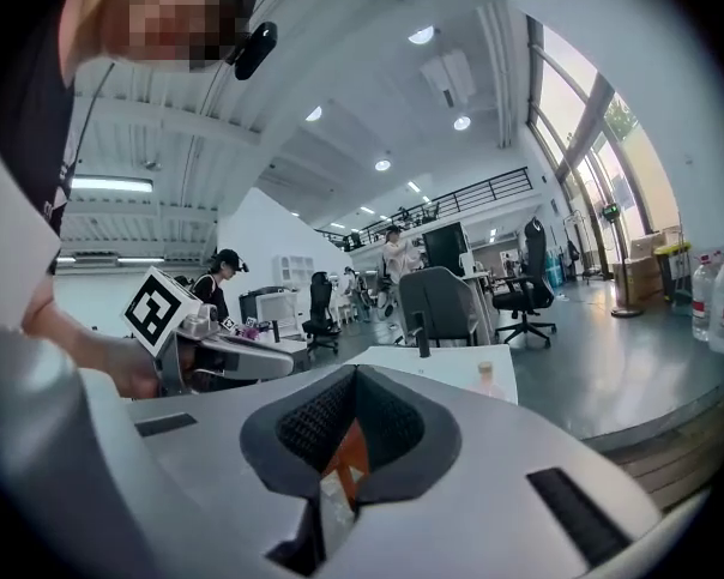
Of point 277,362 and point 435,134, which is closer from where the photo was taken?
point 277,362

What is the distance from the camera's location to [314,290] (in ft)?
7.620

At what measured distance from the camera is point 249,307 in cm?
236.0

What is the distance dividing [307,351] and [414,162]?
23.795ft

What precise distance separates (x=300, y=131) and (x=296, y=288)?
4754mm

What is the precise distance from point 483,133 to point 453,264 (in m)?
6.317

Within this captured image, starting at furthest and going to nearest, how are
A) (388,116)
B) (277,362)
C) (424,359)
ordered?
1. (388,116)
2. (424,359)
3. (277,362)

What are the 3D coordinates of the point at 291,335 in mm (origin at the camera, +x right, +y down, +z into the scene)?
(-756, 502, 1865)

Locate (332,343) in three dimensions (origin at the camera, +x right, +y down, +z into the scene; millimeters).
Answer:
(-455, 850, 2768)

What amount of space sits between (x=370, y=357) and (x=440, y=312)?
0.480m

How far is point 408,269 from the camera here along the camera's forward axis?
208.8cm

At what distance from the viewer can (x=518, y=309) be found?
1431mm

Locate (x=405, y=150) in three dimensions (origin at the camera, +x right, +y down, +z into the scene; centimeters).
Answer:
(168.0, -514.7, 558.1)

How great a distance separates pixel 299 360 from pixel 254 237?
3.236 m

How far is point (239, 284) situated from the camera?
111.00 inches

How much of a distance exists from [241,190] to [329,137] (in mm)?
4567

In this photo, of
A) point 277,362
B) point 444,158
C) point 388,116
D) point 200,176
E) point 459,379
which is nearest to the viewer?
point 277,362

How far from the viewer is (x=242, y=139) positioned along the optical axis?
1240mm

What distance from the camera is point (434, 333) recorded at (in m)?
1.033

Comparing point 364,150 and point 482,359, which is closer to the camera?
point 482,359

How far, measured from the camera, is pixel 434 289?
3.168 feet

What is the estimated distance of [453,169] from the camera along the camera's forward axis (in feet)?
16.973

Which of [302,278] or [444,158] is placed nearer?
[302,278]
